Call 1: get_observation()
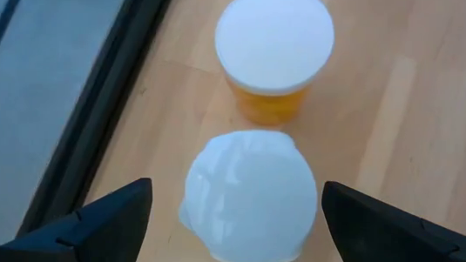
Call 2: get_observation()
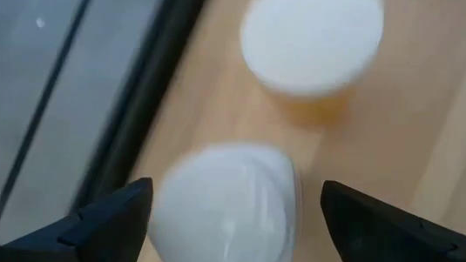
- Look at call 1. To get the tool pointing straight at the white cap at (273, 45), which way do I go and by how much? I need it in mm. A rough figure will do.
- 14 mm to the right / 54 mm up.
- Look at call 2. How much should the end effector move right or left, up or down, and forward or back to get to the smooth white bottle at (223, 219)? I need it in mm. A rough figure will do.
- 6 mm to the left / 2 mm down / 14 mm back.
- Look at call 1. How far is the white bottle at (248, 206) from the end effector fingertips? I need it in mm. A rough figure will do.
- 16 mm.
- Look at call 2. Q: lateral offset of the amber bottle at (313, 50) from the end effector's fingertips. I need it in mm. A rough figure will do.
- 24 mm to the right.
